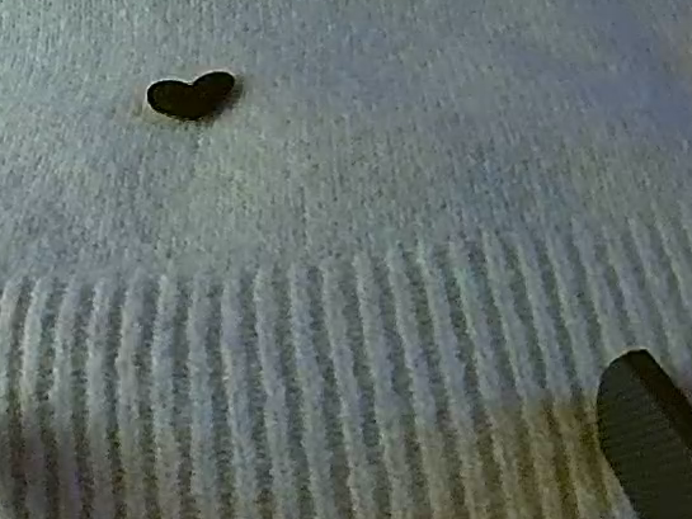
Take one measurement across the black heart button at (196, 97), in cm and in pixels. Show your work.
Actual span ≈ 1.9 cm
Opposite edges: (150, 105), (232, 91)
Span in pixels = √((232 − 150)² + (105 − 91)²) = 83 px
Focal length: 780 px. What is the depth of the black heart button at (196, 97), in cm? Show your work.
Depth = focal length × actual span / span in pixels = 780 × 1.9 / 83 = 17.9 cm
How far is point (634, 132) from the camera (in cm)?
15.9
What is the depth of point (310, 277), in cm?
14.4
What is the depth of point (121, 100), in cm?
18.0
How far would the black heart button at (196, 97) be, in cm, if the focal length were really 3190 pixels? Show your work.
Depth = focal length × actual span / span in pixels = 3190 × 1.9 / 83 = 73.0 cm
